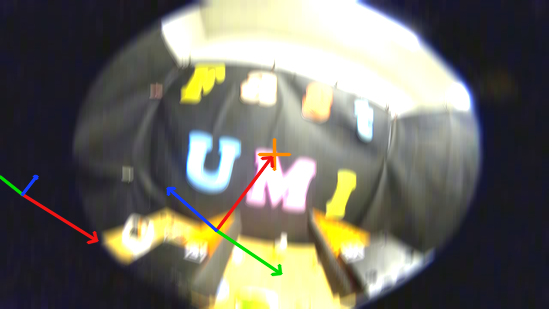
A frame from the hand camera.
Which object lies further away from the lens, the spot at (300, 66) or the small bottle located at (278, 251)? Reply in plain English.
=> The farther one is the spot at (300, 66).
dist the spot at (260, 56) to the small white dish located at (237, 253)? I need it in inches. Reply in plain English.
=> Somewhere around 61.9 inches.
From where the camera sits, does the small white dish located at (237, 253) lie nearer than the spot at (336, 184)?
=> Yes.
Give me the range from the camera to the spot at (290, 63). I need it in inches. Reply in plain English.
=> It's about 33.7 inches away.
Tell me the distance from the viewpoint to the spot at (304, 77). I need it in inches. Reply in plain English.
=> Depth: 32.0 inches.
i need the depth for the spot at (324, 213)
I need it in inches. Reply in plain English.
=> The spot at (324, 213) sits about 31.1 inches away.
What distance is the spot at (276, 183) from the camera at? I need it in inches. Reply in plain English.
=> Depth: 30.1 inches.
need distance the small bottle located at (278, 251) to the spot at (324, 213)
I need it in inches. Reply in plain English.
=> Roughly 16.5 inches.
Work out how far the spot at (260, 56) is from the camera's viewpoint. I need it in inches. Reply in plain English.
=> The depth is 33.2 inches.
